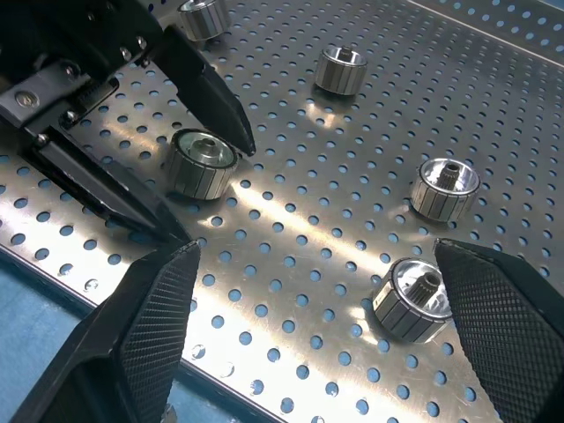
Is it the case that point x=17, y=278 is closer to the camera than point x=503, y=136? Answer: yes
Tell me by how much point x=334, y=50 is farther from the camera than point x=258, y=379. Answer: approximately 125 mm
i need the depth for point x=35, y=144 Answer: approximately 129 mm
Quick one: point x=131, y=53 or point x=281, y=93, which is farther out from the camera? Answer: point x=281, y=93
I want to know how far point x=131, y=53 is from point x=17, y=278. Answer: approximately 120 mm
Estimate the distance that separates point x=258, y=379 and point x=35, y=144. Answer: approximately 136 mm
